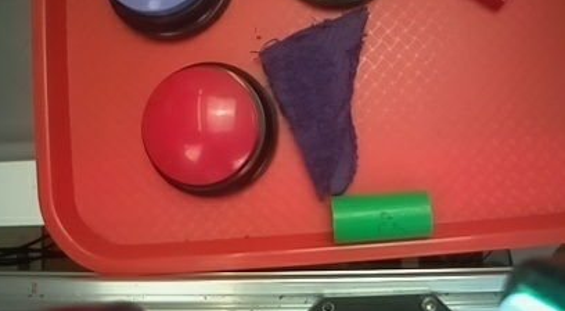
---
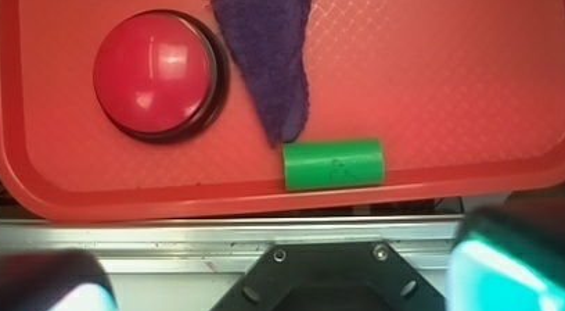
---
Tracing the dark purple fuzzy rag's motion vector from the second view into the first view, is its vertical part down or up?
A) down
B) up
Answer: A)
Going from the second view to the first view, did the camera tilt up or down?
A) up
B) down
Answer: A)
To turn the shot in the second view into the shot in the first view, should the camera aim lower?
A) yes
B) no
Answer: B)
